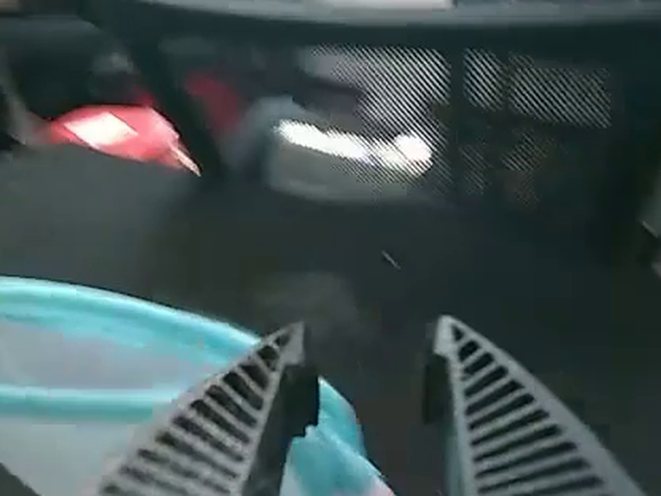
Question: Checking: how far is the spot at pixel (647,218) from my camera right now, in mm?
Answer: That's 502 mm.

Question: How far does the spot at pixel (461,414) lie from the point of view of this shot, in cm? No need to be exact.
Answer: 10 cm, roughly.

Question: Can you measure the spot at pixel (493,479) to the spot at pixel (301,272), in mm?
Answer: Around 435 mm, point to point.

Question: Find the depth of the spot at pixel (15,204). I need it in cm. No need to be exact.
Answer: 65 cm or so.

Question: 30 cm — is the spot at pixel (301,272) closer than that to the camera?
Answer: no

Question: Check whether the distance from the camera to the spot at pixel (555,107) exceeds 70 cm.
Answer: no

